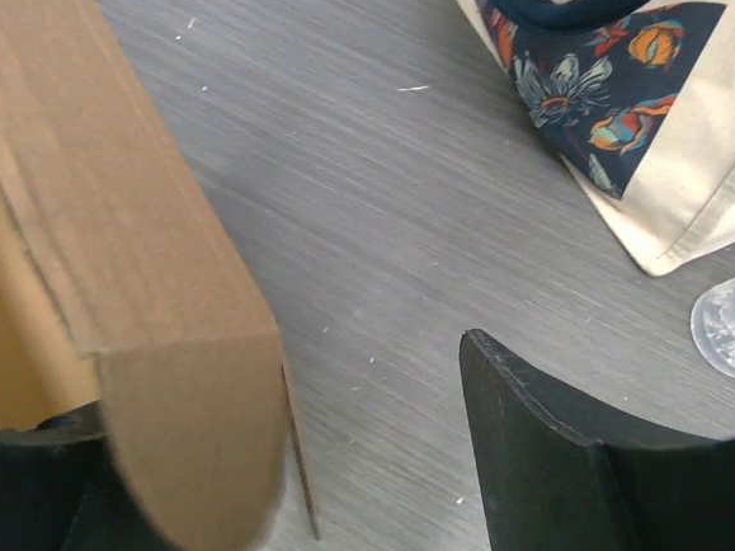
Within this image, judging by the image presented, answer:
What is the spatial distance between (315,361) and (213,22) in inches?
11.27

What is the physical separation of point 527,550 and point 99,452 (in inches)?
2.94

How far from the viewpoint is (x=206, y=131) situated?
35.9 cm

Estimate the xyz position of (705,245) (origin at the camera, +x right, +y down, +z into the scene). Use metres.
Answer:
(0.216, -0.019, 0.314)

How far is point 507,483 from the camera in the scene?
103mm

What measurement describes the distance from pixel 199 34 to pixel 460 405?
34.1cm

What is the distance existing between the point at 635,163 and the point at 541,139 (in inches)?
3.25

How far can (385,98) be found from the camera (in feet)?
1.241

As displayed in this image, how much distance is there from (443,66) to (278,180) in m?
0.164

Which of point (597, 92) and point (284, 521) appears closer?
point (284, 521)

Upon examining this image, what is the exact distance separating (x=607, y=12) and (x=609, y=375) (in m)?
0.209

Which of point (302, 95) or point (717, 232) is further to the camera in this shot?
point (302, 95)

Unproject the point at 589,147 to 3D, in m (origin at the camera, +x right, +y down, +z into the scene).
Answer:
(0.145, -0.083, 0.323)

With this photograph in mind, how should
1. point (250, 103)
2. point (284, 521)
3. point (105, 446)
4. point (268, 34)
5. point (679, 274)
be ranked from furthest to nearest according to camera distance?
1. point (268, 34)
2. point (250, 103)
3. point (679, 274)
4. point (284, 521)
5. point (105, 446)

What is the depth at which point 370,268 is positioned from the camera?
0.328 meters

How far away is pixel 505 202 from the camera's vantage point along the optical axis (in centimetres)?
35.2

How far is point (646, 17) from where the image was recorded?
0.240 metres

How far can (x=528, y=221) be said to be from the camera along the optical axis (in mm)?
347

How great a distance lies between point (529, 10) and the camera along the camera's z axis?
248 mm

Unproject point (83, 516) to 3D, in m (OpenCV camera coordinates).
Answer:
(-0.035, 0.030, 0.060)

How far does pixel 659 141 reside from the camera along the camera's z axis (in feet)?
0.950

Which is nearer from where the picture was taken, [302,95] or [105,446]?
[105,446]

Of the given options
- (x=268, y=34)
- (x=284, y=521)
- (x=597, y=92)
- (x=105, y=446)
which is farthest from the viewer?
(x=268, y=34)
